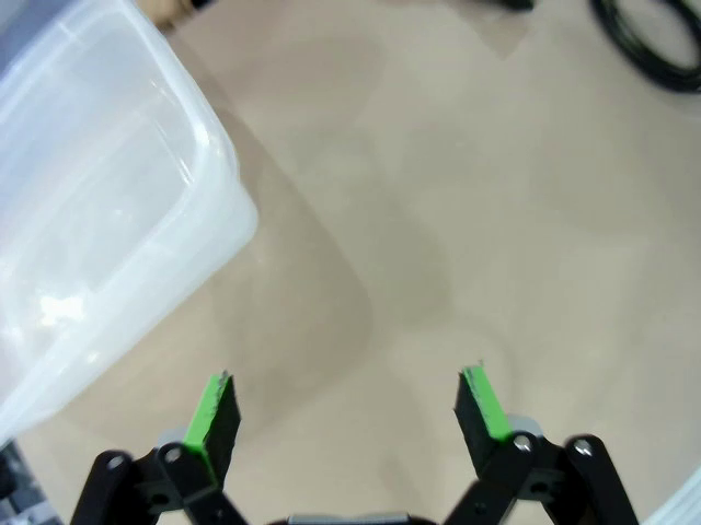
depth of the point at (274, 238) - 27.0 cm
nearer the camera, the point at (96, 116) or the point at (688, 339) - The point at (688, 339)
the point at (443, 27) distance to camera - 27.2 cm
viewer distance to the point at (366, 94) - 27.3 cm
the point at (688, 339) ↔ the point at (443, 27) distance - 31.6 cm
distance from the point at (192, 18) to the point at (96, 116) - 12.9 cm
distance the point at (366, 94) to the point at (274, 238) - 12.6 cm
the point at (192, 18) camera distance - 30.5 cm
